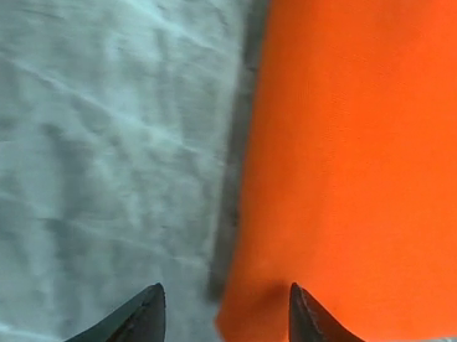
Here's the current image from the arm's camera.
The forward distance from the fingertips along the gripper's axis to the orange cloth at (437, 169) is 4.5 centimetres.
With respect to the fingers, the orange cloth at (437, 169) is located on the right.
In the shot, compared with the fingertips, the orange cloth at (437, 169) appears higher.
